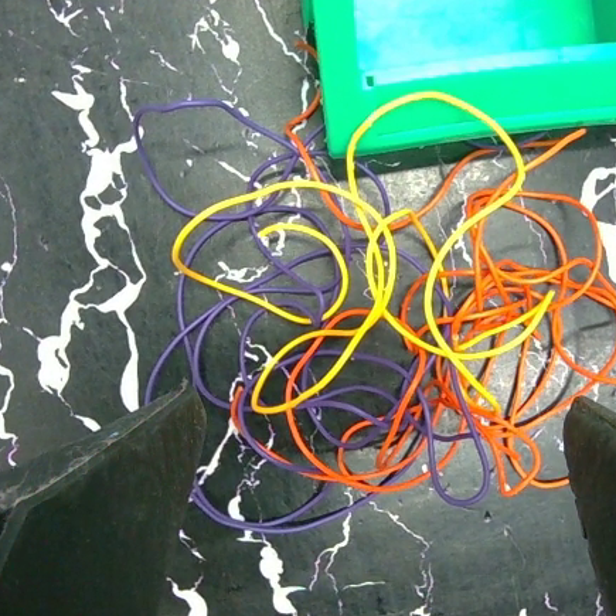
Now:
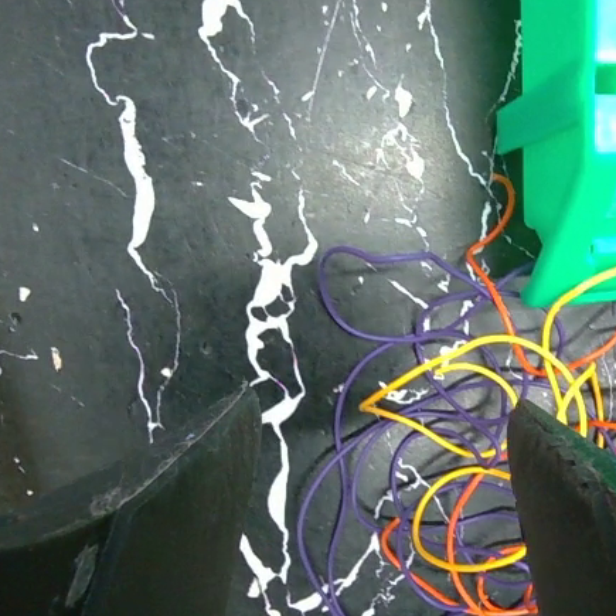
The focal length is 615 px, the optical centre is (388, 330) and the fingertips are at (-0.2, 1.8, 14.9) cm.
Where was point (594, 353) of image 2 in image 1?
[419, 212]
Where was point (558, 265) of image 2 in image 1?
[337, 95]
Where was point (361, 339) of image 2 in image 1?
[196, 220]
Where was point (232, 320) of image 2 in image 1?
[67, 211]
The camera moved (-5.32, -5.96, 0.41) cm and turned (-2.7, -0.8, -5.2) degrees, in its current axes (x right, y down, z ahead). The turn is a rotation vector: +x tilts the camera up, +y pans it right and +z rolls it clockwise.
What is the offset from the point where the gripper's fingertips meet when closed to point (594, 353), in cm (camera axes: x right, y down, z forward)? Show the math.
Same point in image 1: (419, 212)
Lens distortion: small
Without the rotation = (419, 212) rotated by (2.7, 0.8, 5.2) degrees = (440, 185)
Shift in y = 185 - 353 = -168 px
Pixels from centre = 185 - 330 = -145 px
Depth = (focal length * move down - pixels from centre * move ahead) / shift = (615 * (-5.96) - (-145) * 0.41) / (-168) = (-3665.4 - (-59.45)) / (-168) = -3605.95 / (-168) = 21.5 cm
Right of the camera = (x - centre x) * depth / focal length = (594 - 388) * 21.5 / 615 = 7.2 cm
Down from the camera = (y - centre y) * depth / focal length = (353 - 330) * 21.5 / 615 = 0.8 cm
Offset = (right, down, depth) - fingertips = (7.2, 0.8, 21.5) - (-0.2, 1.8, 14.9) = (7.4, -1.0, 6.6) cm
Between the fingers? no
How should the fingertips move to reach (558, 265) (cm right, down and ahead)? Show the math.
Same point in image 1: (337, 95)
Lens distortion: small
Without the rotation = (337, 95) rotated by (2.7, 0.8, 5.2) degrees = (368, 58)
Shift in y = 58 - 265 = -207 px
Pixels from centre = 58 - 330 = -272 px
Depth = (focal length * move down - pixels from centre * move ahead) / shift = (615 * (-5.96) - (-272) * 0.41) / (-207) = (-3665.4 - (-111.52)) / (-207) = -3553.88 / (-207) = 17.2 cm
Right of the camera = (x - centre x) * depth / focal length = (558 - 388) * 17.2 / 615 = 4.8 cm
Down from the camera = (y - centre y) * depth / focal length = (265 - 330) * 17.2 / 615 = -1.8 cm
Offset = (right, down, depth) - fingertips = (4.8, -1.8, 17.2) - (-0.2, 1.8, 14.9) = (5.0, -3.6, 2.3) cm
Between the fingers? no
